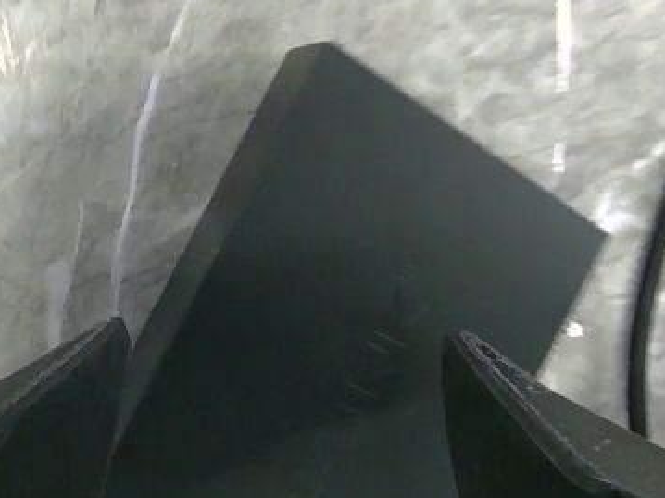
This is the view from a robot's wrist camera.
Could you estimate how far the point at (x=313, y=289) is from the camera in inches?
6.6 inches
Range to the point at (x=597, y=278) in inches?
9.3 inches
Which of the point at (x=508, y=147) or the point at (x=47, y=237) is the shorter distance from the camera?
The point at (x=47, y=237)
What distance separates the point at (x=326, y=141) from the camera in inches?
6.5 inches
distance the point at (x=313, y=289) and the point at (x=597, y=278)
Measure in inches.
4.4 inches
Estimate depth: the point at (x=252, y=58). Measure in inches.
7.1 inches
